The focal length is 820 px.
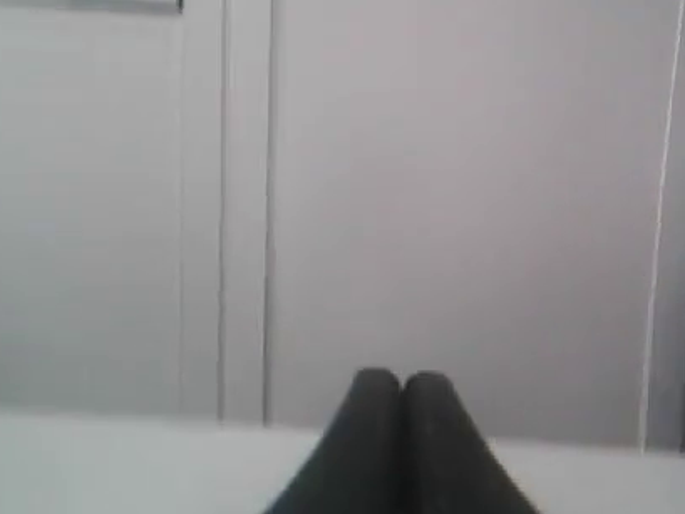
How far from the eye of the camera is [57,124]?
1206mm

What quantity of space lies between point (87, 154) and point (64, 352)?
29.6 centimetres

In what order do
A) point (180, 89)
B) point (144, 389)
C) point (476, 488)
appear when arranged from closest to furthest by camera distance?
point (476, 488) → point (180, 89) → point (144, 389)

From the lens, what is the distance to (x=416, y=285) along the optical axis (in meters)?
1.156

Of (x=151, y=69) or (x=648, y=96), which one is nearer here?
(x=648, y=96)

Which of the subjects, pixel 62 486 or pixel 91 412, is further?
pixel 91 412

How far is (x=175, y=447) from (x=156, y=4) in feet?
2.222

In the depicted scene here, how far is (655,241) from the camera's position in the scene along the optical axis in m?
1.084

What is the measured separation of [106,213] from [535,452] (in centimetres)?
75.1

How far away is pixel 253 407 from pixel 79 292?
1.001 ft

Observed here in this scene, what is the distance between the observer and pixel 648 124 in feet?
3.455

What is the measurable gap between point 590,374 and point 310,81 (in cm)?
56.0

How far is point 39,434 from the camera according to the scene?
75.4 cm

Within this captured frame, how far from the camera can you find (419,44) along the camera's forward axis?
3.591 feet

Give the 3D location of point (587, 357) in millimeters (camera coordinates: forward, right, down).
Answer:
(1127, 337, 139)

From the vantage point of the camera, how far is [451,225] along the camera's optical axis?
113.0cm

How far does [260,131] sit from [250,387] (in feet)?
1.233

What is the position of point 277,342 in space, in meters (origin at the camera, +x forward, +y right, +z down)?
(1.215, -0.094, 0.123)

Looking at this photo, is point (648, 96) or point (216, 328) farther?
point (216, 328)

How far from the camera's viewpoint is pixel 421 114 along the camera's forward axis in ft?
3.648

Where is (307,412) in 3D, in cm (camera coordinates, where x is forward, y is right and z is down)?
(122.8, -5.0, 22.7)

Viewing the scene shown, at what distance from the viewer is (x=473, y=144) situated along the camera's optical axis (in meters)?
1.104

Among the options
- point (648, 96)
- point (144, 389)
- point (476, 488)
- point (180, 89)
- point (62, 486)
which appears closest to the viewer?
point (476, 488)
